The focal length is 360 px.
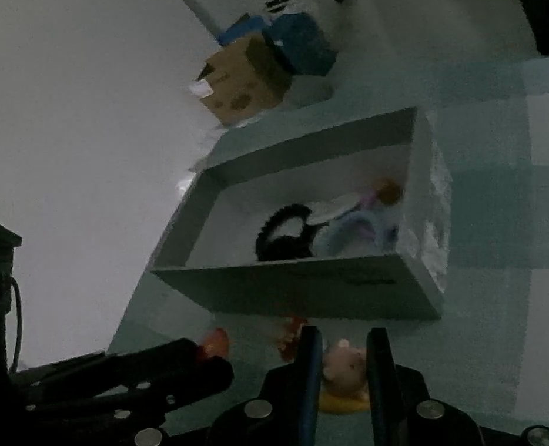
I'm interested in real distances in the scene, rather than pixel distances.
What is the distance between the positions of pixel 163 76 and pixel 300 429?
4.222 ft

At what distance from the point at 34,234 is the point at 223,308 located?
904 millimetres

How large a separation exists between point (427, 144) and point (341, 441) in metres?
0.157

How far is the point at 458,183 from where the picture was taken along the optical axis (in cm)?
20.4

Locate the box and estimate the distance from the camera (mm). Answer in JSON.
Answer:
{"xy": [300, 282], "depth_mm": 172}

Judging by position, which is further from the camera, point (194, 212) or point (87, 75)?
point (87, 75)

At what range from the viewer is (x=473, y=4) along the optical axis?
3.786ft

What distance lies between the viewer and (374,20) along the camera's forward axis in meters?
1.524

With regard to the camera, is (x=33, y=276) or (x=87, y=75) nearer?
(x=33, y=276)

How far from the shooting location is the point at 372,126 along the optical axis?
198 millimetres

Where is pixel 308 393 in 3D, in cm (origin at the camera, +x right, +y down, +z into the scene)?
(0.7, 4.2, 8.2)

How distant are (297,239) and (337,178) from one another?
49 millimetres

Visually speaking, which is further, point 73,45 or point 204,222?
point 73,45

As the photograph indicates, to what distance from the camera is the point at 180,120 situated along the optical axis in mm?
1218

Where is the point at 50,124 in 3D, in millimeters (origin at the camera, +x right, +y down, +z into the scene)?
(-676, -291, 899)

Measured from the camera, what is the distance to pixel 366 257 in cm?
13.5

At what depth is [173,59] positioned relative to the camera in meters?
1.183

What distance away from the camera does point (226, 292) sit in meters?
0.223

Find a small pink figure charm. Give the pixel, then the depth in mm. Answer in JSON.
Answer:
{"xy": [344, 368], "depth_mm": 106}
